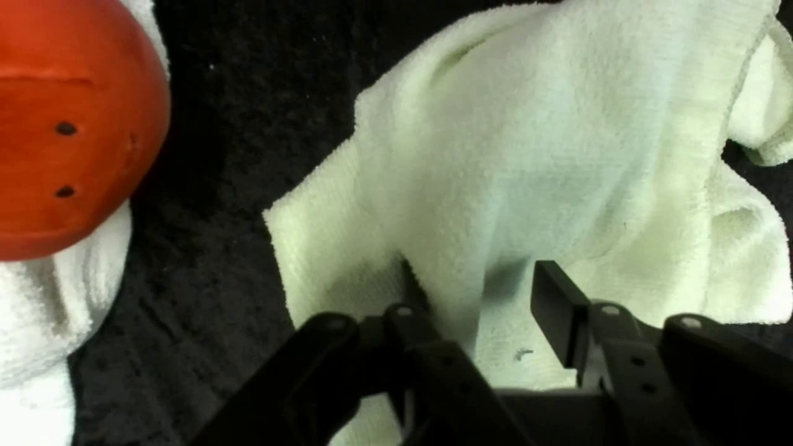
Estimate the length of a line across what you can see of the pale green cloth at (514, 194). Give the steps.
Actual size ≈ 19.3 cm
Edge pixels: (285, 194), (762, 194)
Apparent size = 762 − 285 = 477 px
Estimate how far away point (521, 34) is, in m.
0.152
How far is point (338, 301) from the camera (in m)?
0.165
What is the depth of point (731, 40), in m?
0.162
